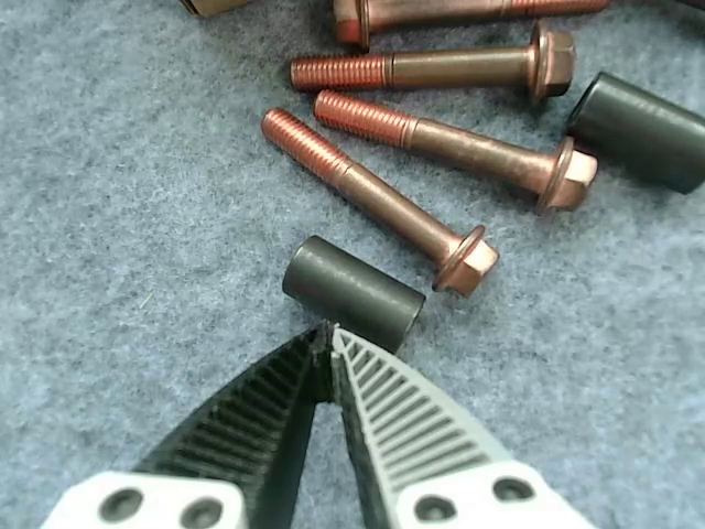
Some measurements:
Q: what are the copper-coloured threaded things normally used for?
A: fastening parts together
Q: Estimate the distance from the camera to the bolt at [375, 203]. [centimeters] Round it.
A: 13 centimeters
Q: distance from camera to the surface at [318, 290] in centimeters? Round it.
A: 13 centimeters
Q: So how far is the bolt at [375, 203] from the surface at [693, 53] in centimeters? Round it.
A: 9 centimeters
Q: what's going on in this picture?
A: a gripper with its jaws closed is over a fuzzy blue-grey surface with some copper-coloured bolts and dark cylinders lying on it.
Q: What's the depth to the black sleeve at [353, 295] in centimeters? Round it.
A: 12 centimeters
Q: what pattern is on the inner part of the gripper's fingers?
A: rows of parallel ridges
